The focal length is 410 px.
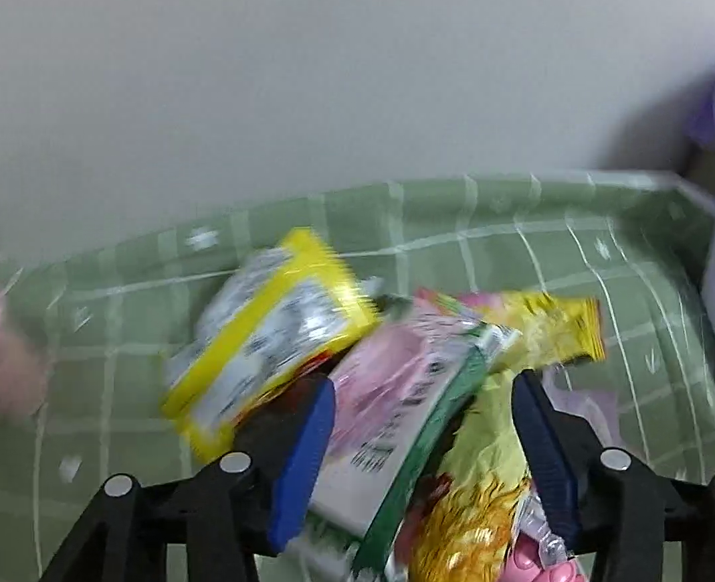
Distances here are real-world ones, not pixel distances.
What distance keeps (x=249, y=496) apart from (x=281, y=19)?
21.1 cm

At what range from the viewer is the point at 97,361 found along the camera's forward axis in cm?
21.5

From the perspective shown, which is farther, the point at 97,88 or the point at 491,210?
the point at 491,210

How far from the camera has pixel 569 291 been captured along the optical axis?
0.26 m

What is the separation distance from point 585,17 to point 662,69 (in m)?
0.10

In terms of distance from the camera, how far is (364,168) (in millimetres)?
260

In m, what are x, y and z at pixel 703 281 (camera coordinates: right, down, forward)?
(0.309, -0.008, 0.272)

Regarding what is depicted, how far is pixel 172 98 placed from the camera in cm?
19.7

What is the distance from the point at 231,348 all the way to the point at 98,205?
140mm

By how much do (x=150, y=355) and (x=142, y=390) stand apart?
0.078 ft

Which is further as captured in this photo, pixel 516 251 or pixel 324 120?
pixel 516 251

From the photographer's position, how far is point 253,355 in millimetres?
209

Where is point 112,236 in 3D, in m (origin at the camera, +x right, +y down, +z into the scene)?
(-0.175, -0.037, 0.250)

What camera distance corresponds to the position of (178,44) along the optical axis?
0.575ft

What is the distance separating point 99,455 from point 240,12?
9.52 inches

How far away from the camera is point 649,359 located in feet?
0.78

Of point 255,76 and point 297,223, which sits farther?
point 297,223

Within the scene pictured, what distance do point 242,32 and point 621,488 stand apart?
0.24 meters

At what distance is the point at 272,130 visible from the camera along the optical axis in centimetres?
22.8

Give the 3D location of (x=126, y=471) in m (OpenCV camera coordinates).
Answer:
(-0.125, 0.093, 0.177)

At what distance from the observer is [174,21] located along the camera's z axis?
0.542 feet
